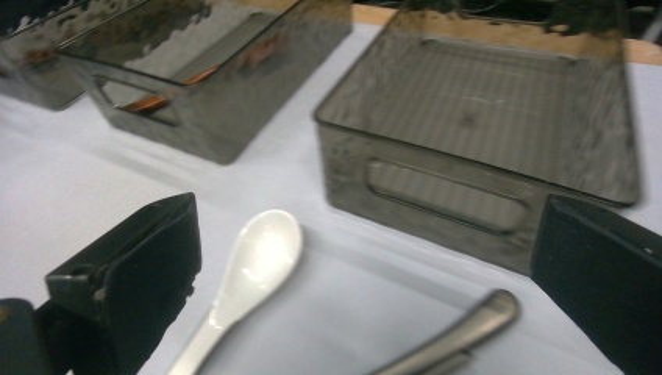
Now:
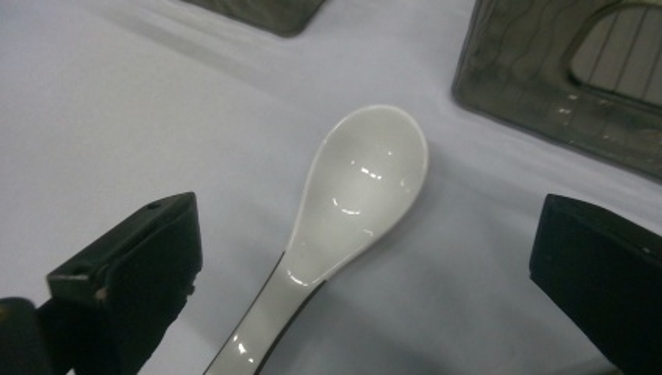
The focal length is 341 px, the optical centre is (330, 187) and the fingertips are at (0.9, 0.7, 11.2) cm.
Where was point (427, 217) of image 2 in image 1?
[303, 277]
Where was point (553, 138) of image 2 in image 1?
[384, 223]
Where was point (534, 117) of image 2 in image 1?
[371, 211]
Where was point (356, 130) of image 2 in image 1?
[258, 226]
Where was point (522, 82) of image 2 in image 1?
[356, 190]
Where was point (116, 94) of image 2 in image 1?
[99, 209]
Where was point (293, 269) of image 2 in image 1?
[214, 317]
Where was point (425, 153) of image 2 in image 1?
[297, 237]
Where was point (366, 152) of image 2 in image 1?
[264, 239]
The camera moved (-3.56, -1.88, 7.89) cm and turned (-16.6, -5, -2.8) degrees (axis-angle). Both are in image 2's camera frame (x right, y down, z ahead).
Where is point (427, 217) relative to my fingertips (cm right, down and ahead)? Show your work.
Match in image 1: (303, 277)
Lens distortion: small
Corrected for the turn = (303, 277) rotated by (16.6, 5, 2.8) degrees = (332, 175)
Disparity in x = 332 − 427 = -95 px
Pixels from centre = 332 − 330 = 2 px
Depth = (focal length × move right − pixels from centre × move ahead) ÷ disparity = (341 × (-3.56) − 2 × 7.89) ÷ (-95) = (-1213.96 − 15.78) ÷ (-95) = -1229.74 ÷ (-95) = 12.9 cm
Right of the camera = (x − centre x) × depth ÷ focal length = (427 − 330) × 12.9 ÷ 341 = 3.7 cm
Down from the camera = (y − centre y) × depth ÷ focal length = (217 − 187) × 12.9 ÷ 341 = 1.1 cm
From the fingertips = (right, down, depth) − fingertips = (3.7, 1.1, 12.9) − (0.9, 0.7, 11.2) = (2.8, 0.4, 1.7) cm
Would closing now pinch that exact spot? maybe
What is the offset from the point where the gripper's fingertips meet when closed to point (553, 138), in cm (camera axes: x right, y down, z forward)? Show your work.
Match in image 1: (384, 223)
Lens distortion: small
Corrected for the turn = (384, 223) rotated by (16.6, 5, 2.8) degrees = (417, 127)
Disparity in x = 417 − 553 = -136 px
Pixels from centre = 417 − 330 = 87 px
Depth = (focal length × move right − pixels from centre × move ahead) ÷ disparity = (341 × (-3.56) − 87 × 7.89) ÷ (-136) = (-1213.96 − 686.43) ÷ (-136) = -1900.39 ÷ (-136) = 14.0 cm
Right of the camera = (x − centre x) × depth ÷ focal length = (553 − 330) × 14.0 ÷ 341 = 9.2 cm
Down from the camera = (y − centre y) × depth ÷ focal length = (138 − 187) × 14.0 ÷ 341 = -2.0 cm
From the fingertips = (right, down, depth) − fingertips = (9.2, -2.0, 14.0) − (0.9, 0.7, 11.2) = (8.3, -2.7, 2.8) cm
Would closing now pinch that exact spot? no
